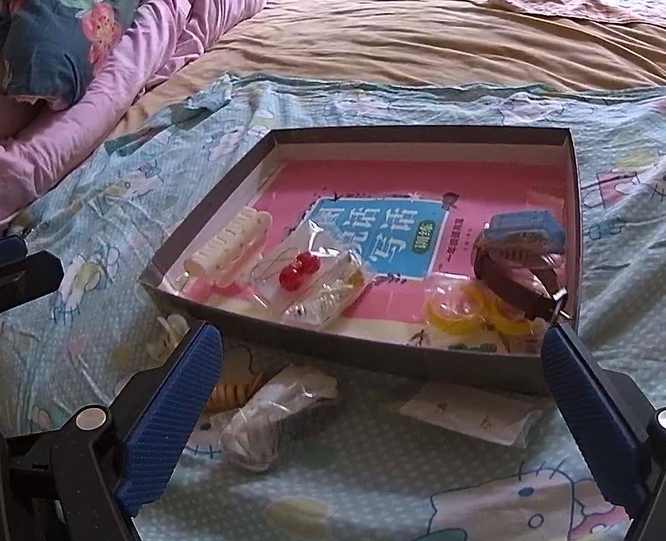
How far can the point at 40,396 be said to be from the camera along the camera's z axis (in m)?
0.321

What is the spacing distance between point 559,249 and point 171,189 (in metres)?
0.435

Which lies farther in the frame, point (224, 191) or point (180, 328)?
point (224, 191)

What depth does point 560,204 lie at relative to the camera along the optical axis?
1.011 ft

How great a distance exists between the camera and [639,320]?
0.221 meters

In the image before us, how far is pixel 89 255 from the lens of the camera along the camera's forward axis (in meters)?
0.438

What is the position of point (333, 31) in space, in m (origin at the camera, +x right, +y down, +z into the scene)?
(-0.008, -0.482, 0.800)

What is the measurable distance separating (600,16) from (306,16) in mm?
700

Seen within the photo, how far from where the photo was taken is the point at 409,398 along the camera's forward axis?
242 millimetres

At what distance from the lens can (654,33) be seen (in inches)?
18.21

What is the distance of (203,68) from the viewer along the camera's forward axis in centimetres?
87.2

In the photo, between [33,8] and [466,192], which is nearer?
[466,192]

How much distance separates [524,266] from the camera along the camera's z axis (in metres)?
0.236

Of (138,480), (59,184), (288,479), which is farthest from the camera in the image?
(59,184)

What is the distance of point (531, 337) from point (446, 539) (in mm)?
124

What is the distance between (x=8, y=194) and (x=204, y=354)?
0.621 m

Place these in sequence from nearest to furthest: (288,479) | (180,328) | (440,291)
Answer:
(288,479) < (440,291) < (180,328)

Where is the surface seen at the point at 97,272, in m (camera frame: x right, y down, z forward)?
(-0.246, 0.009, 0.411)

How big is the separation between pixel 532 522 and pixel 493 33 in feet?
2.220

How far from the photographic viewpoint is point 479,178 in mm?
357

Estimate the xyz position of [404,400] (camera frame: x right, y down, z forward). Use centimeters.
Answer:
(3.9, 7.5, 24.1)

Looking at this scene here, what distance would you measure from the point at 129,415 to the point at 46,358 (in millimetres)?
354
